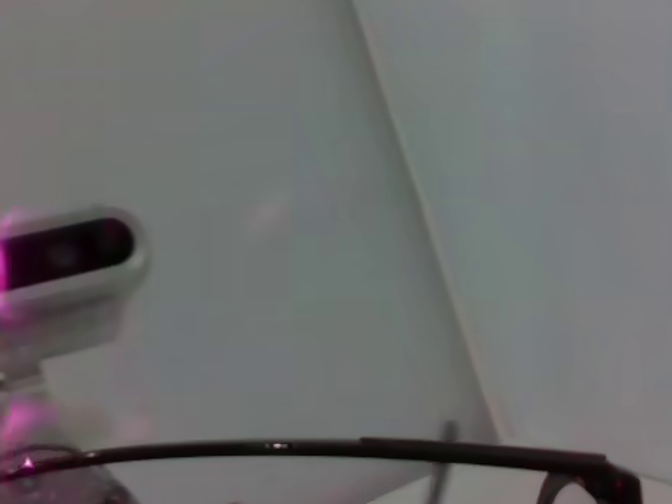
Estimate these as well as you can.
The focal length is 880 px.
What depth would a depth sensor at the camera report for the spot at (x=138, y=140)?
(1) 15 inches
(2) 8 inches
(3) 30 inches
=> 3
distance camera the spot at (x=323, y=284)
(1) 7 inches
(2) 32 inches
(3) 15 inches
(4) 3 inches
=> 2
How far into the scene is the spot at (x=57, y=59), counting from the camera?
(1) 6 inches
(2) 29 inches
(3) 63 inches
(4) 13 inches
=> 2
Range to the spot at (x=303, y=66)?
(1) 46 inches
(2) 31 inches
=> 2
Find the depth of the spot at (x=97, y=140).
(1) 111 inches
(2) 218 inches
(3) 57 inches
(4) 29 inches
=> 4
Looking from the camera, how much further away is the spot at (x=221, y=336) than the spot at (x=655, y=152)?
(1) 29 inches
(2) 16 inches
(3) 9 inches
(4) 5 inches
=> 3
